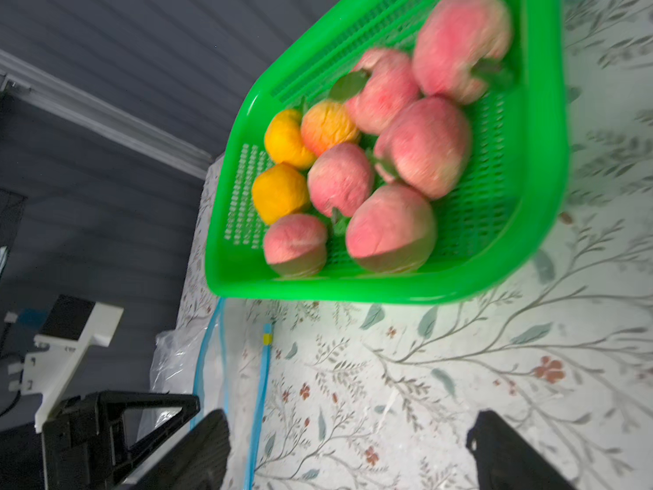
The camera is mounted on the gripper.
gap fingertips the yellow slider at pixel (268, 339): 329 millimetres.
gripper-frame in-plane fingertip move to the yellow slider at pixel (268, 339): Left by 121 millimetres and down by 181 millimetres.
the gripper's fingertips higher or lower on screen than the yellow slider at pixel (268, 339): Lower.
